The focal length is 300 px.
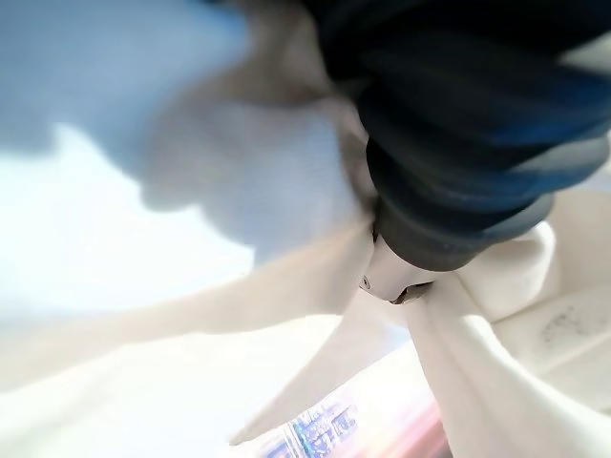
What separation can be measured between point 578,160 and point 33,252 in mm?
137

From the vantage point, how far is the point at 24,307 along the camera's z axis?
81 mm

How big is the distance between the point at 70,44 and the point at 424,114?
8.0 centimetres

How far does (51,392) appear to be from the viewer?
10.7cm

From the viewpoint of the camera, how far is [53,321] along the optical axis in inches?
3.40

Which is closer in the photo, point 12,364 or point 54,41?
point 54,41

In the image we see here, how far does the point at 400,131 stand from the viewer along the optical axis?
0.232ft

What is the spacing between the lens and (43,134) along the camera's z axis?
0.073 meters

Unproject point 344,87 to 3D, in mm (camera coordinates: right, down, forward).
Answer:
(8, -40, 76)

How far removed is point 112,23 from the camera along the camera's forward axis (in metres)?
0.067

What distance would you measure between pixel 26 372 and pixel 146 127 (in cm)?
8.8

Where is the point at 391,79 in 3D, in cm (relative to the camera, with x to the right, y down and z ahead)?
(1.7, -3.6, 6.5)

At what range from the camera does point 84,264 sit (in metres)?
0.088

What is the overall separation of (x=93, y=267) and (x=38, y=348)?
0.104ft

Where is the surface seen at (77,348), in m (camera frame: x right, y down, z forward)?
(-0.078, 0.034, 0.100)

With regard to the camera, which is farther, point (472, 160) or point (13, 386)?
point (13, 386)

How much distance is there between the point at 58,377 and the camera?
4.20 inches

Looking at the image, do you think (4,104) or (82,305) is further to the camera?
(82,305)

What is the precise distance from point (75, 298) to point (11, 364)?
31 mm

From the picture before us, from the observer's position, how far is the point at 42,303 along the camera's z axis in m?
0.083

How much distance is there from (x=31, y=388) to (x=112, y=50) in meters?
0.114
